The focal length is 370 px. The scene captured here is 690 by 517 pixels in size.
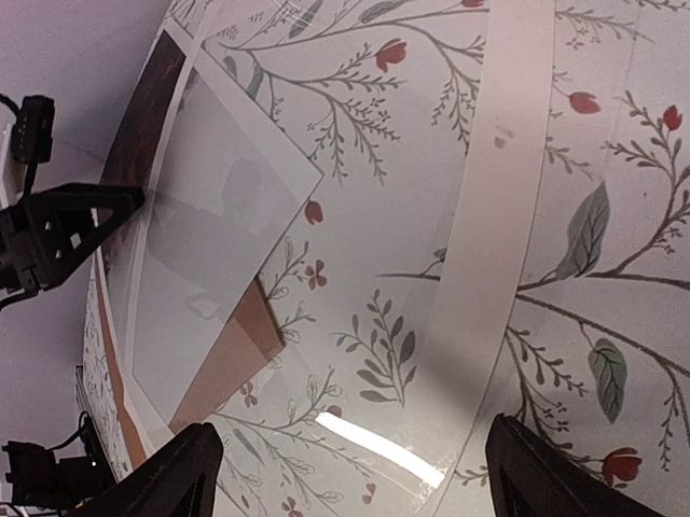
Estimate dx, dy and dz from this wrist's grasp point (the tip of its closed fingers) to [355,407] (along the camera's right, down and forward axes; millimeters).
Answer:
(2, 4, 37)

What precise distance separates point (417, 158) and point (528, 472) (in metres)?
0.102

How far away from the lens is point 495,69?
10.6 cm

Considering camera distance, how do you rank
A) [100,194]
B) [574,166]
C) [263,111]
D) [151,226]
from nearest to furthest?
[574,166] → [263,111] → [100,194] → [151,226]

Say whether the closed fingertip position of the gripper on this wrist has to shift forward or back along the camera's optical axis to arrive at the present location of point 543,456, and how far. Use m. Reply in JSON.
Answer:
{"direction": "back", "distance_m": 0.027}

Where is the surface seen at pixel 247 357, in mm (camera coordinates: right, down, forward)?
(-49, 50, 173)

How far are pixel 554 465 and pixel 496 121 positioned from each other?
0.323 feet

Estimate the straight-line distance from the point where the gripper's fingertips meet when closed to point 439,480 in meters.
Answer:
0.039

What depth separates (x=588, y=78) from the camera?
8.6 centimetres

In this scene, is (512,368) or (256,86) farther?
(256,86)

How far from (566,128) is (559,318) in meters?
0.055

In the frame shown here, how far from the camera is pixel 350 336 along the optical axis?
0.134m

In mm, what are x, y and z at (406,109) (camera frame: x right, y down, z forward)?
(22, -55, 128)

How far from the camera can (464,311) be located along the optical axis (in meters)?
0.108

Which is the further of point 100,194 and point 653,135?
point 100,194

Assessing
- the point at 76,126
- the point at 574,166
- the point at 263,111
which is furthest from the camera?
the point at 76,126

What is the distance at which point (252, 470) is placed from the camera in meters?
0.166

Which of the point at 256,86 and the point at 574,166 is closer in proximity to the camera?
the point at 574,166

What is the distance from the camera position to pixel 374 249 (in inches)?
5.17

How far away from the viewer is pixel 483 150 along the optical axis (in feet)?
0.353

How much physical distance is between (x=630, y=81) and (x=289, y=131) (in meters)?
0.145

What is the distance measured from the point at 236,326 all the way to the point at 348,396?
7.7cm

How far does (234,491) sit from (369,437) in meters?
0.113

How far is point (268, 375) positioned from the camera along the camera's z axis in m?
0.162

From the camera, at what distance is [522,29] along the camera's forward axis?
99mm

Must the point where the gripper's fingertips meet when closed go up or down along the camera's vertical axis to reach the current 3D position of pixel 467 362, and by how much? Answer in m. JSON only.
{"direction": "up", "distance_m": 0.020}

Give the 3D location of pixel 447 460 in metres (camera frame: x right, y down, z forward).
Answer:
(0.033, 0.066, 0.104)
